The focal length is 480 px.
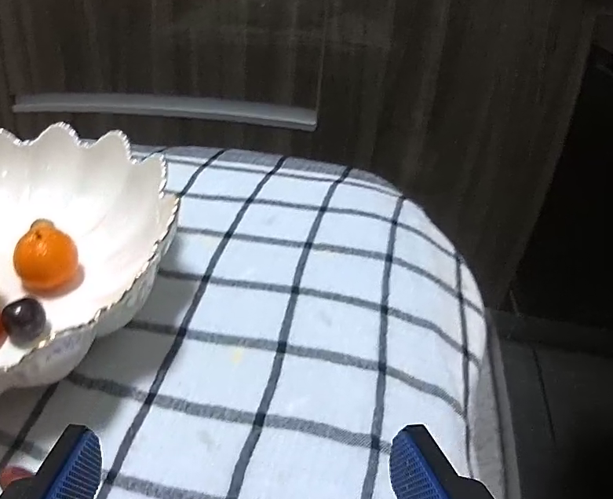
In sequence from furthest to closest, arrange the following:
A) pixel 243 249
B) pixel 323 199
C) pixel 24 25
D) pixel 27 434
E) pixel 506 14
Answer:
pixel 24 25
pixel 506 14
pixel 323 199
pixel 243 249
pixel 27 434

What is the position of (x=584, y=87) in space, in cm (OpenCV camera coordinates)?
(41.3, -24.4, 60.0)

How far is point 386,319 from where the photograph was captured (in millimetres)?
305

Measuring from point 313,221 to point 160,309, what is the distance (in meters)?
0.148

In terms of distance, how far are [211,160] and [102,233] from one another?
0.153 m

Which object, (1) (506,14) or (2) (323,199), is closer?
(2) (323,199)

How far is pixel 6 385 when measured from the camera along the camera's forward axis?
0.615 feet

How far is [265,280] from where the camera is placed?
12.97 inches

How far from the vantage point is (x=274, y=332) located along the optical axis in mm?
290

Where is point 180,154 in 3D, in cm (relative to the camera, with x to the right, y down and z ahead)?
(-12.4, -9.7, 46.9)

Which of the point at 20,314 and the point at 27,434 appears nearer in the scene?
the point at 27,434

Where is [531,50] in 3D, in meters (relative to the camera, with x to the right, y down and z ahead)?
(0.348, -0.305, 0.636)

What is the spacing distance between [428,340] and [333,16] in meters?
0.543

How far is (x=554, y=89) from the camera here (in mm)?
663

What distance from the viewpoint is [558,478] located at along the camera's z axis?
52.3 cm

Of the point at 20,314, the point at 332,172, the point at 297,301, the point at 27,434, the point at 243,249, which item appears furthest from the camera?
the point at 332,172

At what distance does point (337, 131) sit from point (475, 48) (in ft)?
0.854

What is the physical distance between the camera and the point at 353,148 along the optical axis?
2.559 feet

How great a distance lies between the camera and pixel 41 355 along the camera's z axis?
0.602 feet

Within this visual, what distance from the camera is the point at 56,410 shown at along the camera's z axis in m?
0.225

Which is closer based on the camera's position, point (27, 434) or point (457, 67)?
point (27, 434)

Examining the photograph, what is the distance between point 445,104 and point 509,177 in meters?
0.168

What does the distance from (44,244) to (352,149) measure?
582 millimetres
